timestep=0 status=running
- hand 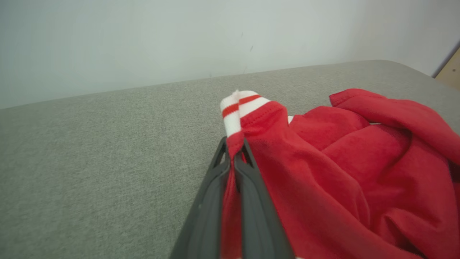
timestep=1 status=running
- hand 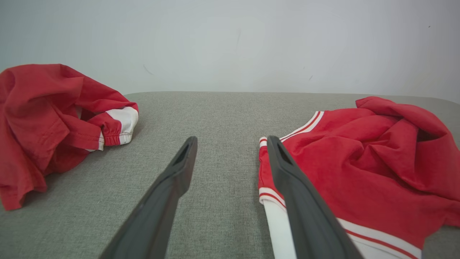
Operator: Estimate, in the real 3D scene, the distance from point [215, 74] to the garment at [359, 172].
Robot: Straight line: 48 cm.
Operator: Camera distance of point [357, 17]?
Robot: The depth is 51 cm.
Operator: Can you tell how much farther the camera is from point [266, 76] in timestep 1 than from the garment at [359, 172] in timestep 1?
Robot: Depth difference is 40 cm.
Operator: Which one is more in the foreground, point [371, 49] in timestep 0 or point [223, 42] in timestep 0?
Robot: Point [223, 42] in timestep 0 is nearer.
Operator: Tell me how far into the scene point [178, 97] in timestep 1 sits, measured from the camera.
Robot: 40 cm, roughly.
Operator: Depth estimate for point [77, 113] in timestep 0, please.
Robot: About 21 cm.
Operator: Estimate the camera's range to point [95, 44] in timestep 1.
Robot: I'd say 52 cm.
